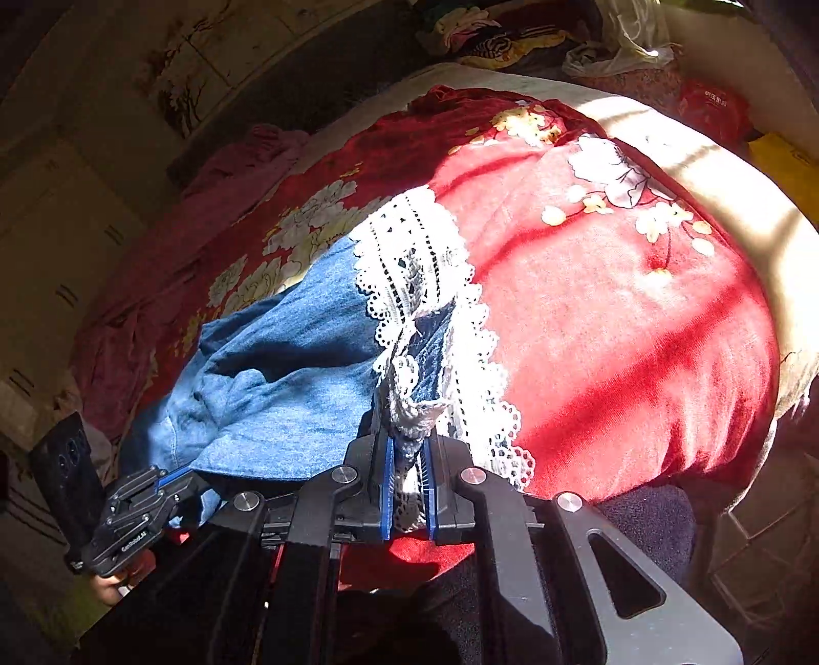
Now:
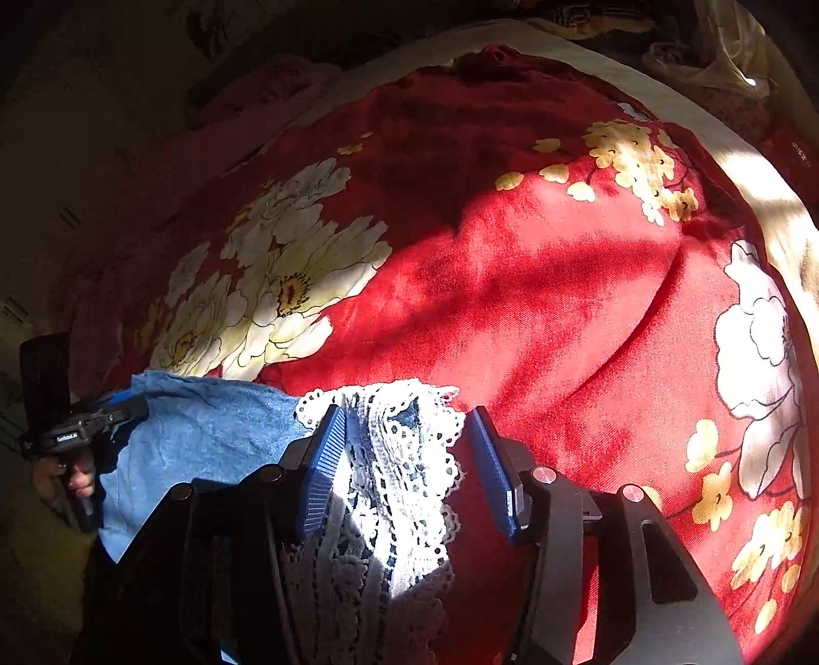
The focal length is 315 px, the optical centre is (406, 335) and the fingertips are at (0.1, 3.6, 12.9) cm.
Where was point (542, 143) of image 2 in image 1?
[469, 131]
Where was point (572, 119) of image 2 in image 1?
[485, 116]
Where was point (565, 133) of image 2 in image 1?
[482, 123]
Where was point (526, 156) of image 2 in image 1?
[462, 138]
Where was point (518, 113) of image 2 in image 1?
[457, 123]
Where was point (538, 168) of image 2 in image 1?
[468, 141]
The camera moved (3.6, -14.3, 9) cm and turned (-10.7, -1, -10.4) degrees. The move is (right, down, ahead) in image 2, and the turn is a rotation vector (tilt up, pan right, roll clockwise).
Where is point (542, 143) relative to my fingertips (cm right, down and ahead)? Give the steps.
Same point in image 1: (469, 131)
Lens distortion: too large to triangulate
Depth ≈ 15.7 cm
Right of the camera ≈ 8.5 cm
Down from the camera ≈ -12.1 cm
From the fingertips = (right, down, depth) - fingertips = (8.5, -12.1, 15.7) - (0.1, 3.6, 12.9) = (8.4, -15.7, 2.8) cm
Would the fingertips close on that exact spot? no
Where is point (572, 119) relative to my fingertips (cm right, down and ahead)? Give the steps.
Same point in image 1: (485, 116)
Lens distortion: too large to triangulate
Depth ≈ 16.0 cm
Right of the camera ≈ 11.7 cm
Down from the camera ≈ -15.3 cm
From the fingertips = (right, down, depth) - fingertips = (11.7, -15.3, 16.0) - (0.1, 3.6, 12.9) = (11.6, -18.9, 3.1) cm
Would the fingertips close on that exact spot? no
